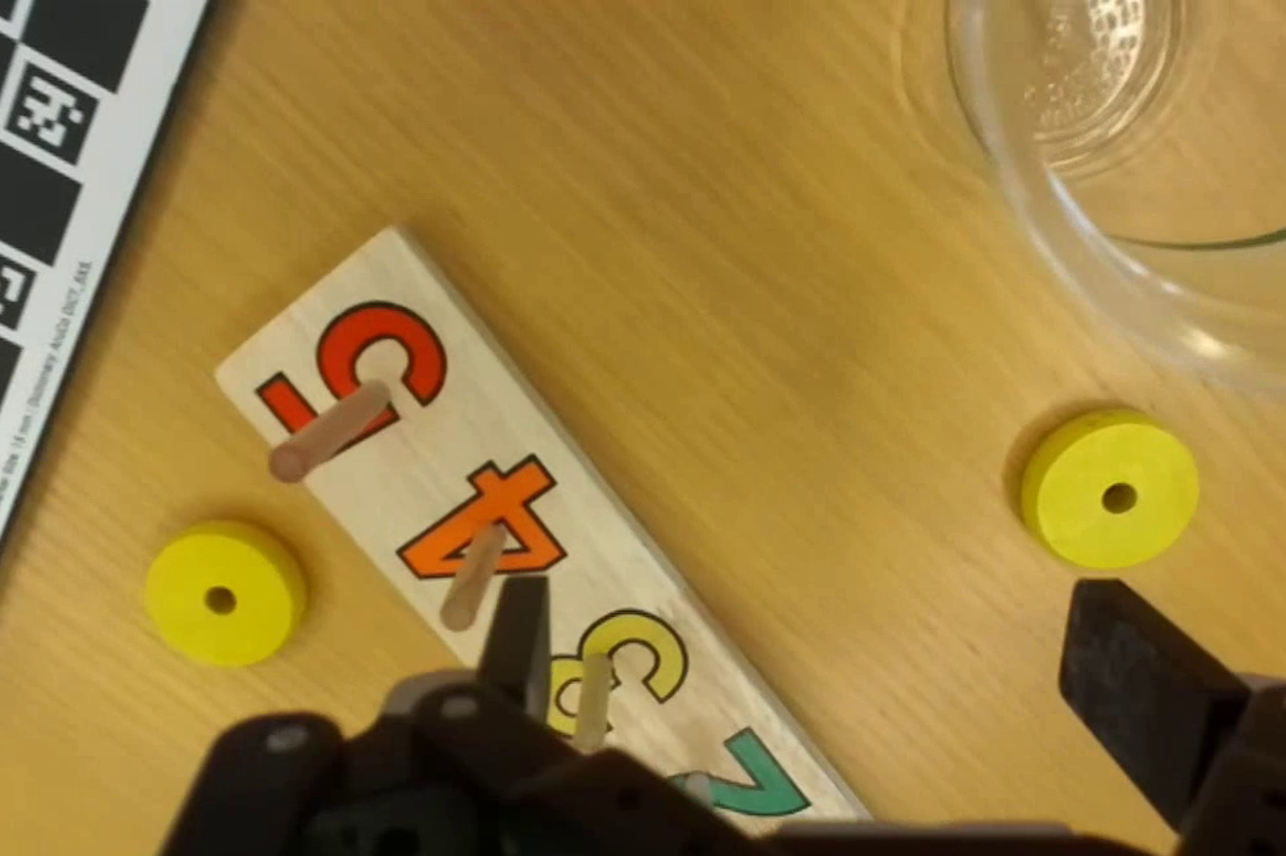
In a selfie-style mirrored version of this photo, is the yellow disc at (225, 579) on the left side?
no

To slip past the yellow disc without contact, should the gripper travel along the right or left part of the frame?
right

